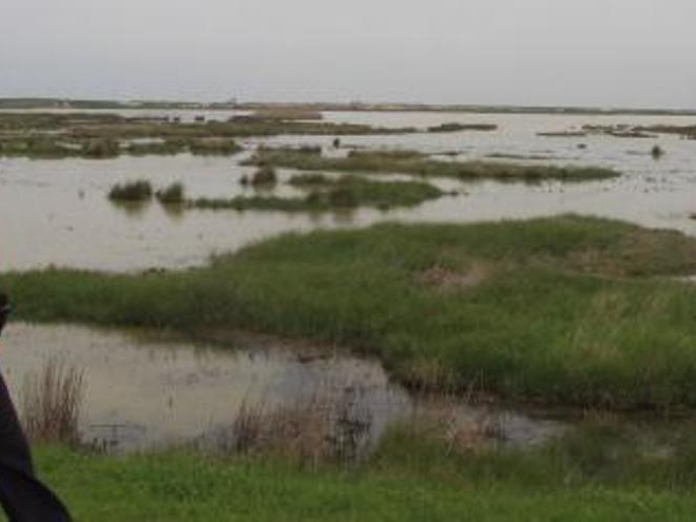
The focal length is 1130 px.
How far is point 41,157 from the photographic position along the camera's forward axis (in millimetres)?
57758

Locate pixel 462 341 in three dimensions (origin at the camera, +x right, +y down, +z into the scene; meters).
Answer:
(1.56, 1.09, 15.31)

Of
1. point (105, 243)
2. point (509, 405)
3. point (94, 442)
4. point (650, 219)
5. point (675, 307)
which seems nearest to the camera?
point (94, 442)

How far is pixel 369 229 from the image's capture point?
24.2 metres

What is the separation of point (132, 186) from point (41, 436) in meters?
29.0

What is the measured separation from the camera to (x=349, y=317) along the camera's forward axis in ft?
56.7

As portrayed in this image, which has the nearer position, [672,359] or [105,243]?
[672,359]

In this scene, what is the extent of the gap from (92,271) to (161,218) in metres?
12.4

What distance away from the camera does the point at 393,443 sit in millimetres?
10836

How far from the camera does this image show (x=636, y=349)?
14.5 metres

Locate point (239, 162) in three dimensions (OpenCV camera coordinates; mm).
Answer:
(-5408, -4911, 56512)

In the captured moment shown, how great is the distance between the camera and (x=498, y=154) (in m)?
67.0

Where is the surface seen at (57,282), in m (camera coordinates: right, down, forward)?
(-5.06, 0.37, 19.74)

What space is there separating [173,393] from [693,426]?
6.44 metres

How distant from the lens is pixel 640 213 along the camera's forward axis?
35945mm

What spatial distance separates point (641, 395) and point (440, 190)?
94.0 ft

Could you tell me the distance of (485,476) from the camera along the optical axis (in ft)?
32.5

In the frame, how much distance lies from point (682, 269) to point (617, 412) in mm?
10678

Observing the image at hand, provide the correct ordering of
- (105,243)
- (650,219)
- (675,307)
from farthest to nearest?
(650,219) > (105,243) > (675,307)

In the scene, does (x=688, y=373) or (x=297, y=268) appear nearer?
(x=688, y=373)

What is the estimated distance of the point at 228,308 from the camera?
18.2m

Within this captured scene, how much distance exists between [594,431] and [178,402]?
507 cm

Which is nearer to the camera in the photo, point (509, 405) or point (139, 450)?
point (139, 450)
